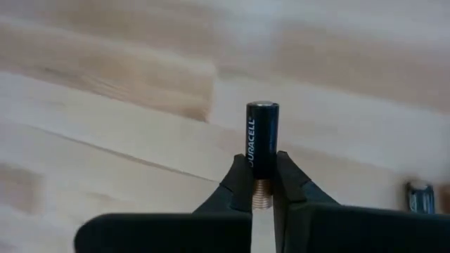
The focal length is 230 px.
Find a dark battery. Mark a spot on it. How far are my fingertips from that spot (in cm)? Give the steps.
Where the fingertips would meet: at (248, 167), depth ≈ 10.9 cm
Dark battery: at (261, 109), depth ≈ 8.8 cm
Forward = object depth - fingertip depth = 8.8 - 10.9 = -2.1 cm
Right of the fingertips ≈ 0.3 cm
Down from the fingertips ≈ -2.6 cm
Distance = √(forward² + right² + down²) = √((-2.1)² + 0.3² + (-2.6)²) = 3.4 cm
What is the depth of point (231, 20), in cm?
16.2
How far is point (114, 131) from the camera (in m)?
0.194
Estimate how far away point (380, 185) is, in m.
0.164
